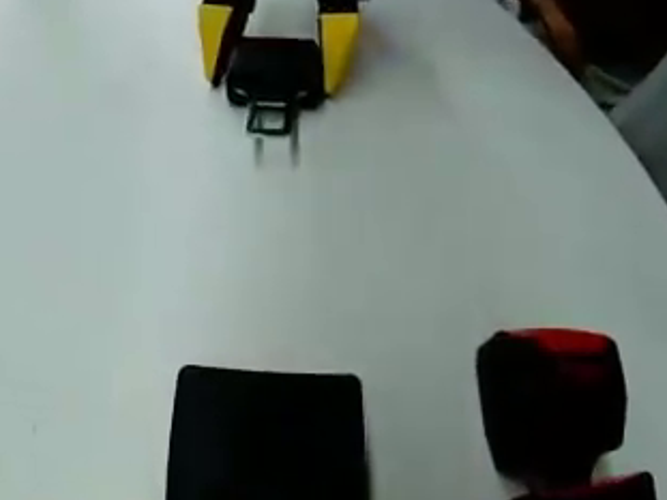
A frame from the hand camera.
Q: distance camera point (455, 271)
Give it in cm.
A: about 18.4 centimetres
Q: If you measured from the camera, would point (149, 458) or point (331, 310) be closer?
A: point (149, 458)
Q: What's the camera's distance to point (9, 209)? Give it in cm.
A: about 17.3 centimetres
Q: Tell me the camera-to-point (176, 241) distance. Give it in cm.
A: about 17.3 centimetres
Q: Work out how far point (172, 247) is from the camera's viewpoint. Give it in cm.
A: about 17.0 centimetres
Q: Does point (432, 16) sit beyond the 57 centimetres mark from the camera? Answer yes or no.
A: no
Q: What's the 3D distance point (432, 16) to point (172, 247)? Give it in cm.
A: about 33.2 centimetres
